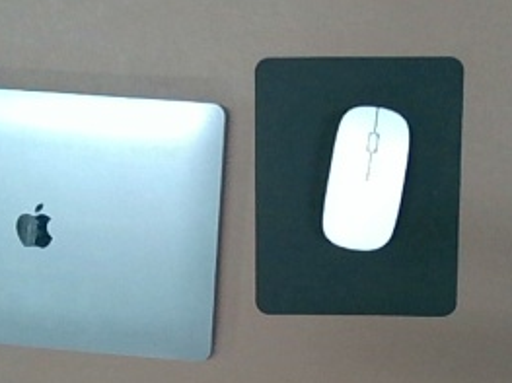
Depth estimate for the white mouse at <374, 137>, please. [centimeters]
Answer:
57.8 cm
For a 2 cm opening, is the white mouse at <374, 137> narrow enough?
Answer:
no
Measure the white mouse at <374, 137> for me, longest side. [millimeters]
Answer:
112 mm
